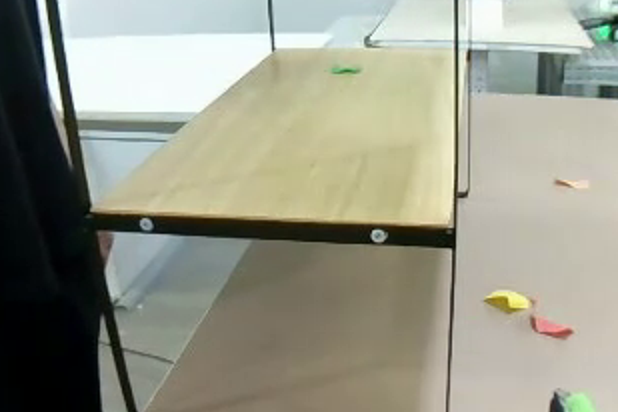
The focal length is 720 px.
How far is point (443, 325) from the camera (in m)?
0.55
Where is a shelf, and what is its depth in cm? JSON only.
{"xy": [313, 133], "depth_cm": 48.0}
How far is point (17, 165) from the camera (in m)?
0.61
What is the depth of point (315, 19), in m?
3.55
